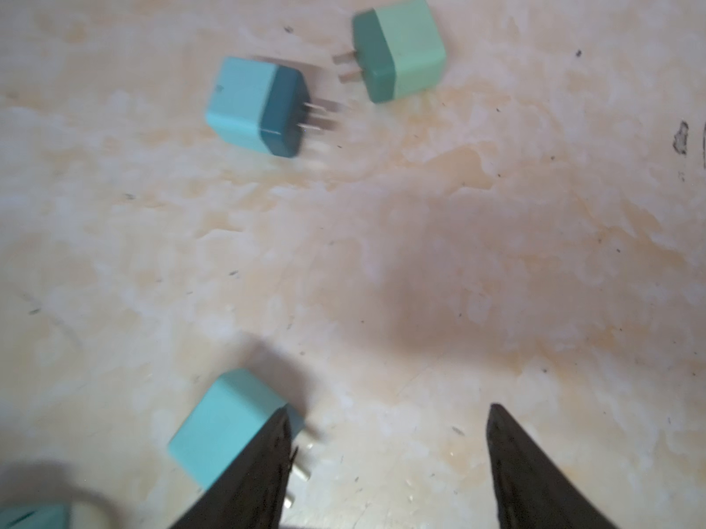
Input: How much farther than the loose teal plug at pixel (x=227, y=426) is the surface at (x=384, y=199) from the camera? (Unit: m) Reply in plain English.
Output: Approximately 0.034 m.
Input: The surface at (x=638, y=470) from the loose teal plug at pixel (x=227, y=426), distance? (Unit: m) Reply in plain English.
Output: approx 0.212 m
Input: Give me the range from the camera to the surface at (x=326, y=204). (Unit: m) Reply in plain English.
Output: Looks like 0.179 m.
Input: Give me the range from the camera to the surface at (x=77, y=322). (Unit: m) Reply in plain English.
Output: Somewhere near 0.182 m.
